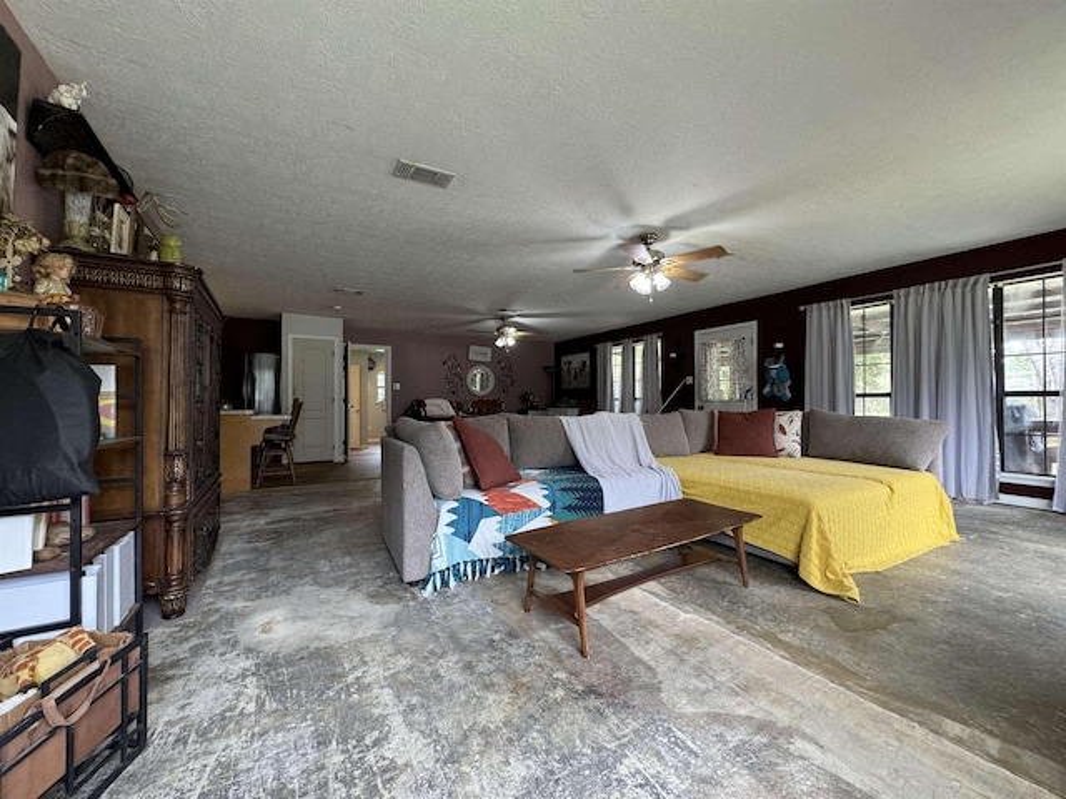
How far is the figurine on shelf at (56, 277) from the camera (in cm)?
139.6
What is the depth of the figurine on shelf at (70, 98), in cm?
154.6
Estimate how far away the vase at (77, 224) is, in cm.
176.6
